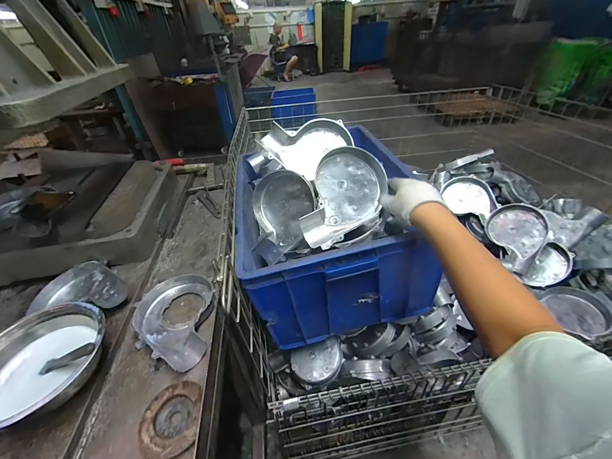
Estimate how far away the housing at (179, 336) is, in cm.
51.3
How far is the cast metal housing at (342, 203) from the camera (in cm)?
52.6
